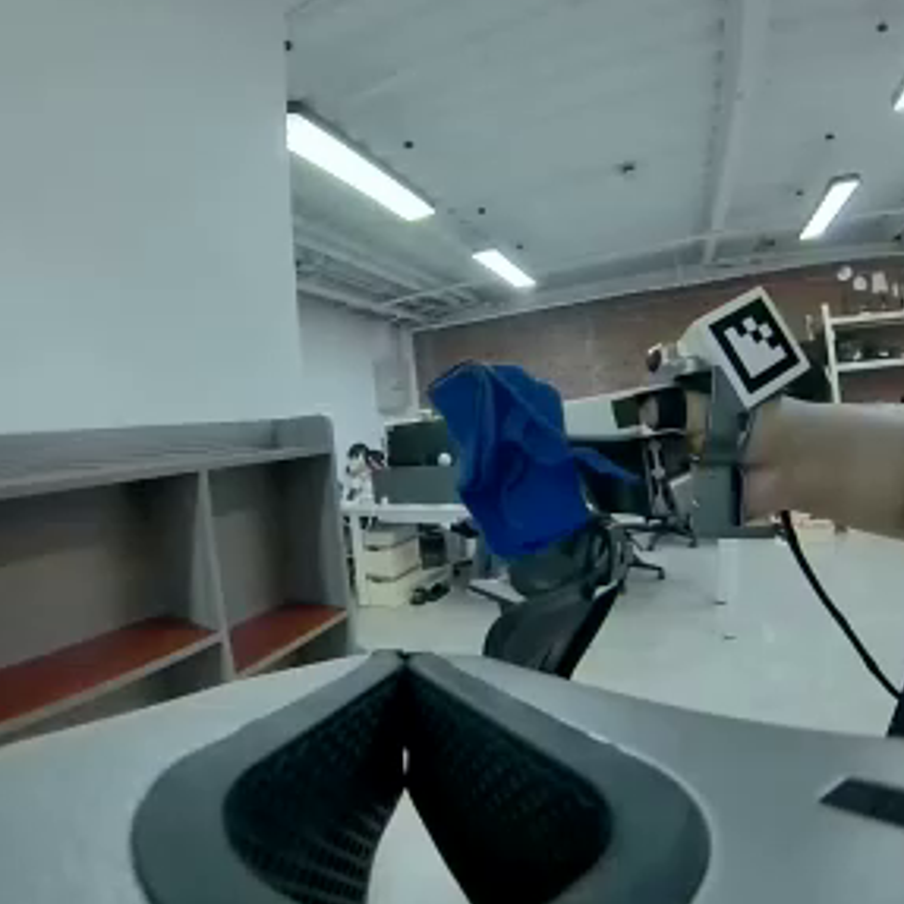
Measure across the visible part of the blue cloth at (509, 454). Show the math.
Real size ≈ 13.9 cm
Endpoints: (439, 379), (576, 527)
Apparent size = √((576 − 439)² + (527 − 379)²) = 202 px
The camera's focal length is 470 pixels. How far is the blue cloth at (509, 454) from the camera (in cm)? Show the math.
Depth = focal length × real size ÷ apparent size = 470 × 13.9 ÷ 202 = 32.3 cm
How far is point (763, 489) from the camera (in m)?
0.27
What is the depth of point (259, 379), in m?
0.82
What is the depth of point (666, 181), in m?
3.15
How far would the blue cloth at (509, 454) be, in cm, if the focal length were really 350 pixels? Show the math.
Depth = focal length × real size ÷ apparent size = 350 × 13.9 ÷ 202 = 24.1 cm
